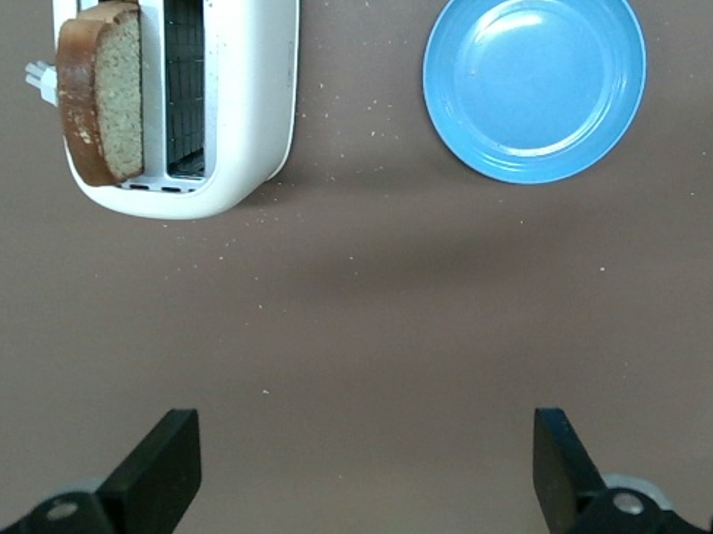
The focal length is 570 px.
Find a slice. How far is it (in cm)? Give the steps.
Pixel: (98, 62)
Edges: (95, 6), (104, 185)
Apparent span = √((104 − 95)² + (185 − 6)²) = 179 px
Real span ≈ 10.5 cm
Depth = focal length × real span ÷ apparent span = 570 × 10.5 ÷ 179 = 33.4 cm
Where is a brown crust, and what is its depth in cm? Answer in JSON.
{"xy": [82, 32], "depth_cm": 30.7}
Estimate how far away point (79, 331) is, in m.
0.593
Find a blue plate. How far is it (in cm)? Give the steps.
Pixel: (535, 68)
Edges: (423, 70), (644, 70)
Apparent span = 644 − 423 = 221 px
Real span ≈ 19.8 cm
Depth = focal length × real span ÷ apparent span = 570 × 19.8 ÷ 221 = 51.1 cm
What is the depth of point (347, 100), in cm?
53.3
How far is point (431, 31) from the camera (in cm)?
51.7
